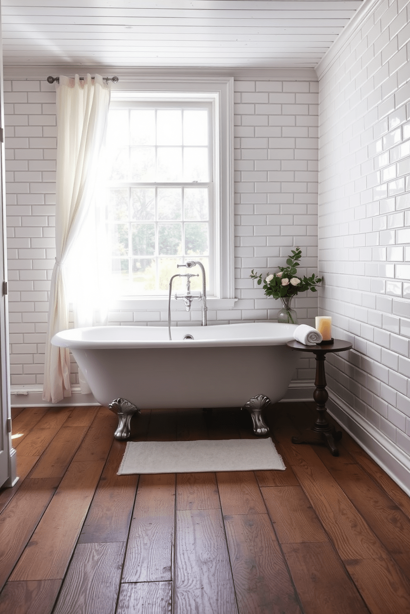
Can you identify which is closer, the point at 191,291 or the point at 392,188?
the point at 392,188

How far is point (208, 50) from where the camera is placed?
12.2ft

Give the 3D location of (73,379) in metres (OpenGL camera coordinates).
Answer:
(-1.14, -0.63, -4.23)

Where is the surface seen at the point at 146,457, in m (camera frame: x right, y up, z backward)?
(-0.36, -0.94, -3.04)

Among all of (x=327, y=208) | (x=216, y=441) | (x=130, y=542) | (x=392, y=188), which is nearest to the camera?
(x=130, y=542)

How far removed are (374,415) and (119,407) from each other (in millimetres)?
1680

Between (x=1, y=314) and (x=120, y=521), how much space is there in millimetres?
1234

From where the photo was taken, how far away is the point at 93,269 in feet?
13.3

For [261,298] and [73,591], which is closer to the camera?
[73,591]

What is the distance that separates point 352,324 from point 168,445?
1524 mm

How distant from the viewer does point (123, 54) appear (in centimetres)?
381

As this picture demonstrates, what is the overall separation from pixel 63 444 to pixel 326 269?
2.44m

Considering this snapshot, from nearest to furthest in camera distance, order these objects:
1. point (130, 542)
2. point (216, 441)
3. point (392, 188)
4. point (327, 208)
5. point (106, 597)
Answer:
point (106, 597) < point (130, 542) < point (392, 188) < point (216, 441) < point (327, 208)

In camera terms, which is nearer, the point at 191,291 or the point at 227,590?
the point at 227,590

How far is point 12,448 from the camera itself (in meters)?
2.86

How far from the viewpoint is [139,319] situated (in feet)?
13.9

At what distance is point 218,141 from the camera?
417 cm

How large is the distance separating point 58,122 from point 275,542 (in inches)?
137

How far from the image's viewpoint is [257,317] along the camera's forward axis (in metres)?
4.27

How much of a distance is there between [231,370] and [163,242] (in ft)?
5.07

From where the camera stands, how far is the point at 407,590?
1764 millimetres

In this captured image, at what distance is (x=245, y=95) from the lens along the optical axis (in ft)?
13.6

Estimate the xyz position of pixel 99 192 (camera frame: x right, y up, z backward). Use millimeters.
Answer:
(-893, 967, -4137)
